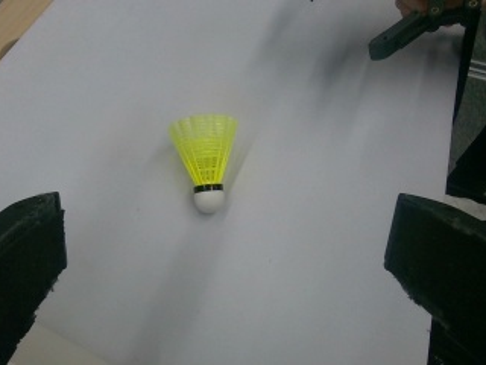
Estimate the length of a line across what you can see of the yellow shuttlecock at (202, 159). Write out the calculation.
Actual size ≈ 8.2 cm
Opposite edges: (202, 116), (202, 212)
Apparent size = 212 - 116 = 96 px
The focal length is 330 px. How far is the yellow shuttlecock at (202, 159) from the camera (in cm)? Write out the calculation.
Distance from the camera = focal length × actual size / apparent size = 330 × 8.2 / 96 = 28.2 cm
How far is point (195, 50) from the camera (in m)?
0.40
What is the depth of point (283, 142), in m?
0.34
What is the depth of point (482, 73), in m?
1.19
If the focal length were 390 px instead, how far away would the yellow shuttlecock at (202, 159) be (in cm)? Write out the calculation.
Distance from the camera = focal length × actual size / apparent size = 390 × 8.2 / 96 = 33.3 cm
